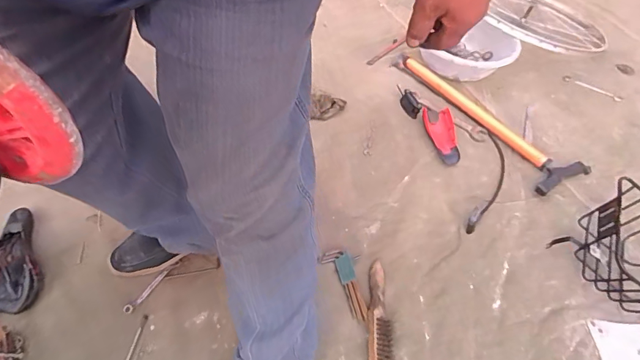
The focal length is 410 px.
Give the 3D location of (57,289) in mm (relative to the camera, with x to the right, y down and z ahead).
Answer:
(-497, 207, 770)

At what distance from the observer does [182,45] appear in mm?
350

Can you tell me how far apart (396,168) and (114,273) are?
27.91 inches

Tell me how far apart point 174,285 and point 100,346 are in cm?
16.3

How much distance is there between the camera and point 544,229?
989mm

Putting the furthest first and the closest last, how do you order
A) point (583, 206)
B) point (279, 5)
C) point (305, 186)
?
point (583, 206), point (305, 186), point (279, 5)

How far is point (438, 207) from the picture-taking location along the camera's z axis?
3.295ft

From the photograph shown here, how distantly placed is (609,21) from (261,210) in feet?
6.429

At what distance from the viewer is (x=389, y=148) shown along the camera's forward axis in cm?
113.1

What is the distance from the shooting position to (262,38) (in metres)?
0.350

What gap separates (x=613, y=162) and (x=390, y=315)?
0.838m

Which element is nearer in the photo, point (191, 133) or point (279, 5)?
point (279, 5)

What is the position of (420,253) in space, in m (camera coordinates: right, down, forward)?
(0.229, 0.167, 0.930)

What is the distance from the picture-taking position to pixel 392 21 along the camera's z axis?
1.626 m

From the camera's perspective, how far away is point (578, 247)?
913mm

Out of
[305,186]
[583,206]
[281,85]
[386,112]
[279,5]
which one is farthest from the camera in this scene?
[386,112]

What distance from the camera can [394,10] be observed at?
1647 mm

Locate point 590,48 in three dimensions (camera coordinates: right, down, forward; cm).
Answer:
(93.5, -45.6, 141.6)

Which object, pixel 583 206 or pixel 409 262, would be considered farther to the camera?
pixel 583 206

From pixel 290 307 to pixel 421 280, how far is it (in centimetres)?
40.9

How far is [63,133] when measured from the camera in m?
0.205

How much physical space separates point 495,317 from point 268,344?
0.516 m

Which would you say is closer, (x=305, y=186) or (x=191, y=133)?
(x=191, y=133)
